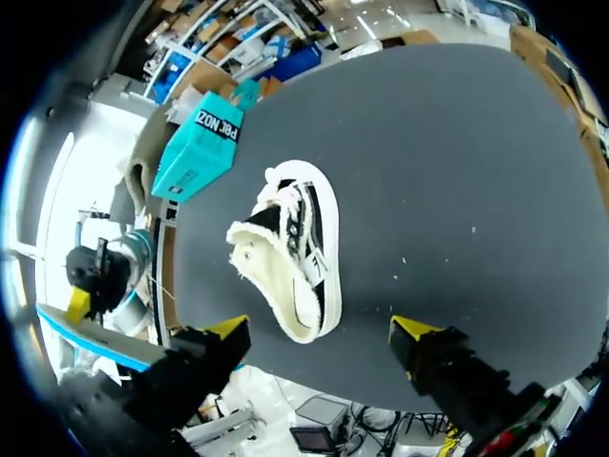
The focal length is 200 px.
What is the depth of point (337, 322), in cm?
25.4
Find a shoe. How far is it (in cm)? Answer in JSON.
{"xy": [286, 245], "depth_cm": 19.4}
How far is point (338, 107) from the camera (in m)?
0.315
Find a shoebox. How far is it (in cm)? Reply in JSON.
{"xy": [200, 151], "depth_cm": 38.2}
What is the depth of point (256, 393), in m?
1.284
